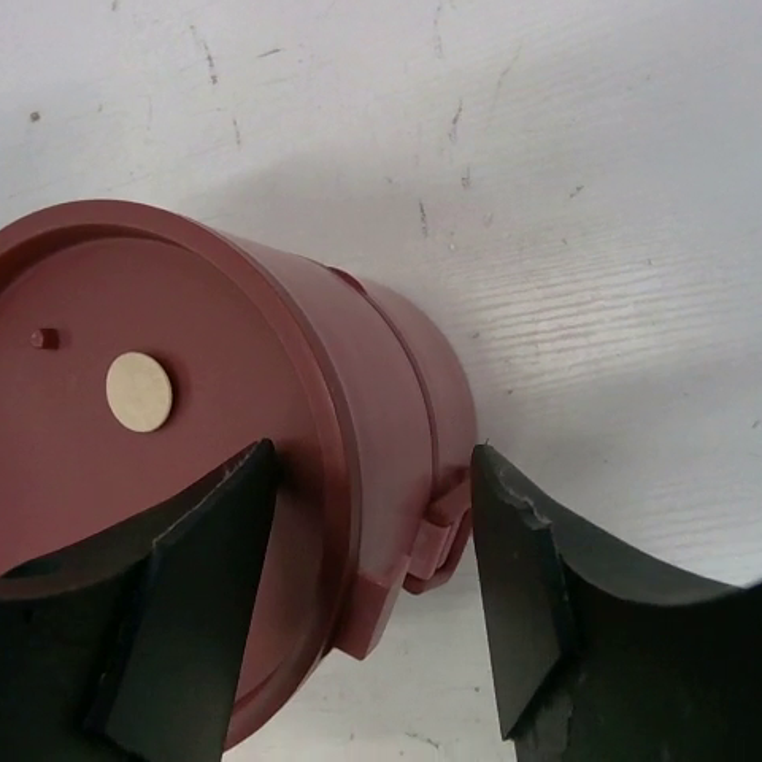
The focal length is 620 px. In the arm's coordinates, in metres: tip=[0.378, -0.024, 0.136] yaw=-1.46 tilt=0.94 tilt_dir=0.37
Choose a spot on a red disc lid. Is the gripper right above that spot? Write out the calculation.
Red disc lid: pixel (19, 461)
Spot straight below the gripper: (372, 459)
Error right in the picture ≈ -0.103 m
Error up in the picture ≈ -0.005 m
Picture right, in the arm's axes = (cos(yaw), sin(yaw)) = (cos(-1.46), sin(-1.46)) = (0.111, -0.994)
Picture up, in the arm's axes = (-sin(yaw), cos(yaw)) = (0.994, 0.111)
Move = error right * picture right + error up * picture up = -0.103 * (0.111, -0.994) + (-0.005) * (0.994, 0.111) = (-0.016, 0.102) m
New position = tip + move = (0.378, -0.024) + (-0.016, 0.102) = (0.362, 0.078) m
Length of the move = sqrt((-0.016)^2 + 0.102^2) = 0.103 m
Lined up (within 0.02 m)? 0.103 >= 0.02, so no
